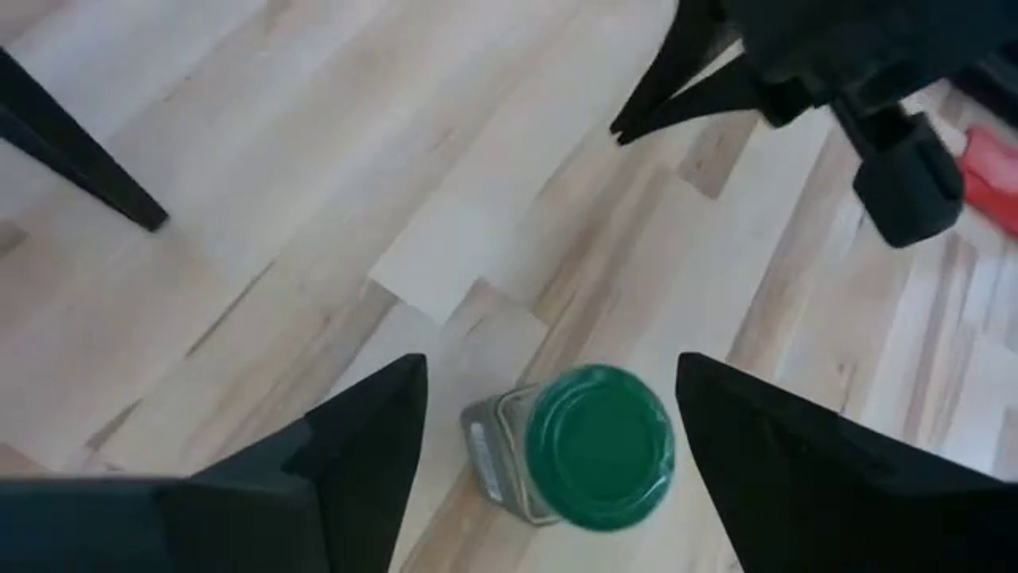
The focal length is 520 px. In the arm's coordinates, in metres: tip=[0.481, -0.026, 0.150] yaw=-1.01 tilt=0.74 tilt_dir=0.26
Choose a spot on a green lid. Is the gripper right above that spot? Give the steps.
Green lid: pixel (598, 427)
Going straight down, the gripper lands at: (458, 435)
Gap right in the image ≈ 0.020 m
Gap up in the image ≈ -0.007 m
Image right, in the arm's axes = (cos(yaw), sin(yaw)) = (cos(-1.01), sin(-1.01)) = (0.532, -0.847)
Image up, in the arm's axes = (-sin(yaw), cos(yaw)) = (0.847, 0.532)
Move = gap right · image right + gap up · image up = 0.020 · (0.532, -0.847) + (-0.007) · (0.847, 0.532) = (0.005, -0.021) m
Goal = tip + move = (0.481, -0.026) + (0.005, -0.021) = (0.486, -0.047) m
Length of the move = √(0.005² + (-0.021)²) = 0.022 m
Lined up (within 0.02 m)? 0.022 ≥ 0.02, so no
